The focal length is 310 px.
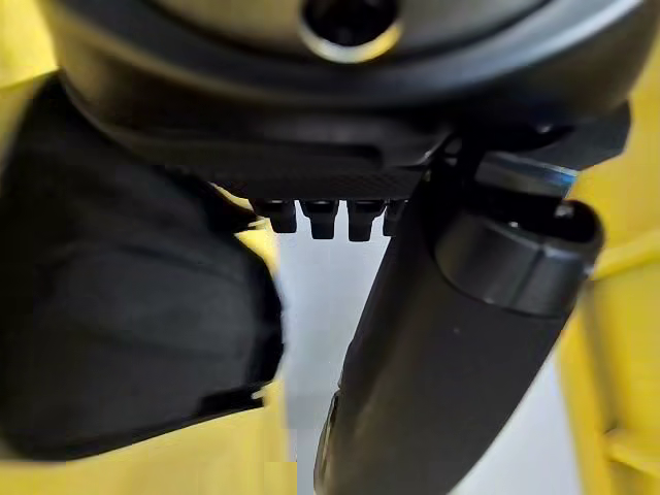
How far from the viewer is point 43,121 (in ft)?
0.38

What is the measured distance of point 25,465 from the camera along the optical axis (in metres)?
0.10

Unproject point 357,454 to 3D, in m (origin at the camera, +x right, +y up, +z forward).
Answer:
(0.003, -0.046, 0.075)

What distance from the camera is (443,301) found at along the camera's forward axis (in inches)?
2.16

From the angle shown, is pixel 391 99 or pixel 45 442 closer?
pixel 391 99

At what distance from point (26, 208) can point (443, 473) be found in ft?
0.51

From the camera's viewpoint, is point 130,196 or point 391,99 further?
point 130,196

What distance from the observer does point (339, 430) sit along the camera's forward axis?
7.8 centimetres

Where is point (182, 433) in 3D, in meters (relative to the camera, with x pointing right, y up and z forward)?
(-0.091, -0.097, 0.176)

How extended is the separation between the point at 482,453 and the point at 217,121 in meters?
0.08

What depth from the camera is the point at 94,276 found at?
5.33 inches

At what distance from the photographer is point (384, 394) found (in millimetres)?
65

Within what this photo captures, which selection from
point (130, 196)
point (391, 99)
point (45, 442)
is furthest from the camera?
point (130, 196)

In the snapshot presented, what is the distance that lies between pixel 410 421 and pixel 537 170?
0.176 ft

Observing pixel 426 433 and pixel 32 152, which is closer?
pixel 426 433

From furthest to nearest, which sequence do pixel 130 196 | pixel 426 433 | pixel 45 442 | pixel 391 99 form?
pixel 130 196, pixel 45 442, pixel 426 433, pixel 391 99

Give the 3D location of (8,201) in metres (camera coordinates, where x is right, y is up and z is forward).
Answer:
(-0.113, 0.020, 0.103)

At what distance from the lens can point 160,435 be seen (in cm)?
16.1

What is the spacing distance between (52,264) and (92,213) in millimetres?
29

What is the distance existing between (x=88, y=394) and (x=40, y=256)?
0.06m

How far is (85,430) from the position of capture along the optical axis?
4.80 inches

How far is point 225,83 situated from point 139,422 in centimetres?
16.6

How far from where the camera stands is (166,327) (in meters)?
0.17
